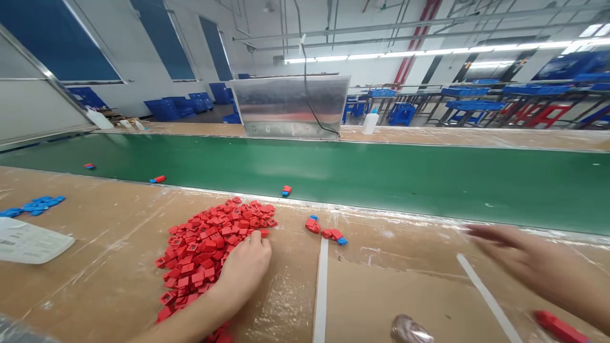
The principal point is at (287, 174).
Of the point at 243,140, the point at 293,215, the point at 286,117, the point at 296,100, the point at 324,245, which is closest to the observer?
the point at 324,245

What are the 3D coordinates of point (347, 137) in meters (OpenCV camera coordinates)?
(0.378, -0.312, 0.960)

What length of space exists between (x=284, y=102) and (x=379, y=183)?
906mm

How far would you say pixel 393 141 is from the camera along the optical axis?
2.930ft

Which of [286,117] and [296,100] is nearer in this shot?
[296,100]

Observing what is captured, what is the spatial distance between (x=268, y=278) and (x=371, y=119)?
1.098 metres

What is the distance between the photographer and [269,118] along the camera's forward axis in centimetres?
91.3

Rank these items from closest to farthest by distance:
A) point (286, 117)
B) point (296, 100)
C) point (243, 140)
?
point (296, 100) → point (286, 117) → point (243, 140)

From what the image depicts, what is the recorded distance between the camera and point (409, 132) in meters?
1.015

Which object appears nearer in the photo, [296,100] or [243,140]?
[296,100]

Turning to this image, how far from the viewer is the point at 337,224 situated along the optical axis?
1.286 feet

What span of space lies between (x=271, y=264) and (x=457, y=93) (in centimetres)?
441.9

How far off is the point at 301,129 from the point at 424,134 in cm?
79.6

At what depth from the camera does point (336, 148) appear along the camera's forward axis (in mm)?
948

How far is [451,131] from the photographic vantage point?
3.327 feet

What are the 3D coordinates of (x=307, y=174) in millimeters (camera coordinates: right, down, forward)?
(136, -4, 1046)

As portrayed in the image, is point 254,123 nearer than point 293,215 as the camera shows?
No

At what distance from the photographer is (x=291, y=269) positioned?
0.994 ft

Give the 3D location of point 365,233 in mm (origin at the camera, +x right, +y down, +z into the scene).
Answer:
(188, 187, 367)

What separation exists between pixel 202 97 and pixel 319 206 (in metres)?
6.859

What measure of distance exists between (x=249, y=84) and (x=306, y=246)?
955 millimetres

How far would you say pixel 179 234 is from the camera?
0.378 meters

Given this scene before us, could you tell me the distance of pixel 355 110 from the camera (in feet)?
14.126
